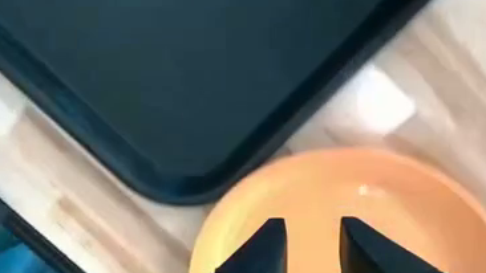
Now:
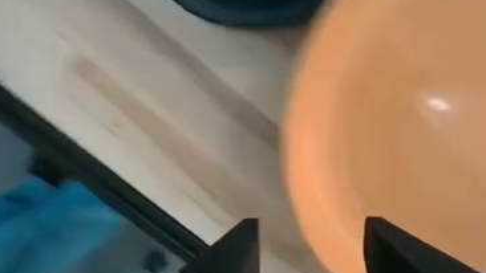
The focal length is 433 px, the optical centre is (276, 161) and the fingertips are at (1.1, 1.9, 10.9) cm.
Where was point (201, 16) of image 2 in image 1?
[143, 195]
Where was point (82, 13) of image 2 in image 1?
[69, 173]
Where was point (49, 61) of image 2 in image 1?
[44, 198]
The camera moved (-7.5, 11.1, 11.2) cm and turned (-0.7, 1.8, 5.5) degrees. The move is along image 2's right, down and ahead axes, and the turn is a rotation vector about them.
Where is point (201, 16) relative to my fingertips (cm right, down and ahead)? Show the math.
Match in image 1: (143, 195)
Lens distortion: small
With the camera's turn undone = (143, 195) rotated by (0.7, -1.8, -5.5) degrees = (132, 203)
Disparity in y = 203 - 16 = 187 px
Pixels from centre = 203 - 161 = 42 px
Depth = (focal length × move down - pixels from centre × move ahead) / disparity = (433 × 11.1 - 42 × 11.2) / 187 = (4806.3 - 470.4) / 187 = 4335.9 / 187 = 23.2 cm
Right of the camera = (x - centre x) × depth / focal length = (201 - 276) × 23.2 / 433 = -4.0 cm
Down from the camera = (y - centre y) × depth / focal length = (16 - 161) × 23.2 / 433 = -7.8 cm
From the fingertips = (right, down, depth) - fingertips = (-4.0, -7.8, 23.2) - (1.1, 1.9, 10.9) = (-5.1, -9.7, 12.3) cm
Is that point where the fingertips would close? no
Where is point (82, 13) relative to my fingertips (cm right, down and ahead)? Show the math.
Match in image 1: (69, 173)
Lens distortion: small
With the camera's turn undone = (69, 173) rotated by (0.7, -1.8, -5.5) degrees = (54, 189)
Disparity in y = 189 - 13 = 176 px
Pixels from centre = 189 - 161 = 28 px
Depth = (focal length × move down - pixels from centre × move ahead) / disparity = (433 × 11.1 - 28 × 11.2) / 176 = (4806.3 - 313.6) / 176 = 4492.7 / 176 = 25.5 cm
Right of the camera = (x - centre x) × depth / focal length = (82 - 276) × 25.5 / 433 = -11.4 cm
Down from the camera = (y - centre y) × depth / focal length = (13 - 161) × 25.5 / 433 = -8.7 cm
From the fingertips = (right, down, depth) - fingertips = (-11.4, -8.7, 25.5) - (1.1, 1.9, 10.9) = (-12.5, -10.6, 14.6) cm
Is that point where the fingertips would close? no
